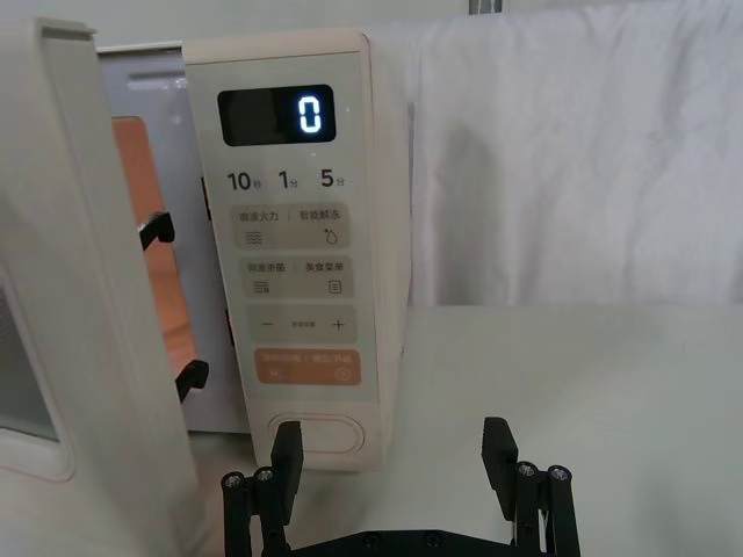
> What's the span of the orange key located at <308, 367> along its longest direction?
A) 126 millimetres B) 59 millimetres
B
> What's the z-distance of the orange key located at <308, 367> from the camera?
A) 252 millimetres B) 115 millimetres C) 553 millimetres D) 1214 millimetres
A
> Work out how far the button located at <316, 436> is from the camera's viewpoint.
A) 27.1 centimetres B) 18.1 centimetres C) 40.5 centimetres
A
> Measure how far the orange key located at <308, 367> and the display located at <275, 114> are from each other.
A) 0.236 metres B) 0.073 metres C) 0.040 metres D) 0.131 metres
D
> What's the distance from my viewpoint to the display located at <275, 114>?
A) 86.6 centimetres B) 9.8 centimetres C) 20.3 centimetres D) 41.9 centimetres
C
